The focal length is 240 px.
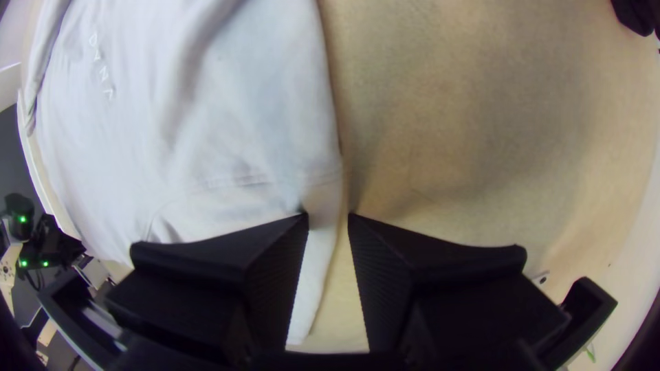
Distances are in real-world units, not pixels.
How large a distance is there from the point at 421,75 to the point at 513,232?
0.11 meters

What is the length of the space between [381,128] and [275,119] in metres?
0.04

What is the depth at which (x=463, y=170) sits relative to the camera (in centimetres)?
9.6

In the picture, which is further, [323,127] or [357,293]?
[357,293]

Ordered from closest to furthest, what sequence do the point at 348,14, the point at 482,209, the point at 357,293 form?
the point at 348,14 < the point at 482,209 < the point at 357,293

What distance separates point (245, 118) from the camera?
0.10 meters

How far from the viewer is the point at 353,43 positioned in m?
0.08

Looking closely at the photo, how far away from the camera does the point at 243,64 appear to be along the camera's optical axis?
90mm

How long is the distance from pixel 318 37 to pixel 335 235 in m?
0.10

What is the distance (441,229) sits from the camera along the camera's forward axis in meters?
0.11

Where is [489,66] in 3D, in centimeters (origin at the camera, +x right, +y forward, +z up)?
(6.5, 7.6, 3.8)

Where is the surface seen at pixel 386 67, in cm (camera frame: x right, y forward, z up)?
(2.1, 8.4, 3.4)

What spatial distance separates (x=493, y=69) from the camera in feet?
0.25

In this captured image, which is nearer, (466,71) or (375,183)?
(466,71)

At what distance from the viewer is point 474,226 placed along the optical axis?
0.11 meters

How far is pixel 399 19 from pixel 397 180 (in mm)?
68

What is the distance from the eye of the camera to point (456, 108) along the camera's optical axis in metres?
0.09

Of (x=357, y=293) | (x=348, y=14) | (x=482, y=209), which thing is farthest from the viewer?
(x=357, y=293)

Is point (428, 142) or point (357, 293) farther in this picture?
point (357, 293)

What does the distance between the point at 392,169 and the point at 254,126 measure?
6.4 centimetres

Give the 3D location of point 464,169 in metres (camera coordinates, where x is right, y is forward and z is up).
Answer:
(0.061, 0.096, -0.005)

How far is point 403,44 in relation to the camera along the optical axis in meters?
0.08

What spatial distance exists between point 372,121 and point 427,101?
24 mm
